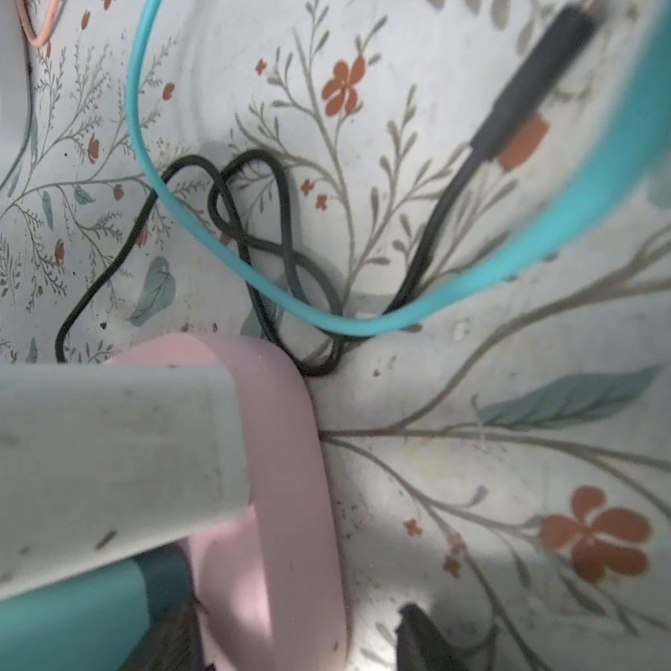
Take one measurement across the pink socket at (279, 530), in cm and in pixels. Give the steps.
Real span ≈ 3.6 cm
Opposite edges: (185, 553), (333, 518)
Apparent span = √((333 − 185)² + (553 − 518)²) = 152 px
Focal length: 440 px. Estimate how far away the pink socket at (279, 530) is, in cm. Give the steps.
Distance = focal length × real span ÷ apparent span = 440 × 3.6 ÷ 152 = 10.4 cm
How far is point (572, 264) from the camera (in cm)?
7.9
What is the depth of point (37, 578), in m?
0.067
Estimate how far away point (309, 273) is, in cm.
11.8
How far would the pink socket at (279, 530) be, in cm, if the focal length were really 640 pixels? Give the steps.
Distance = focal length × real span ÷ apparent span = 640 × 3.6 ÷ 152 = 15.2 cm
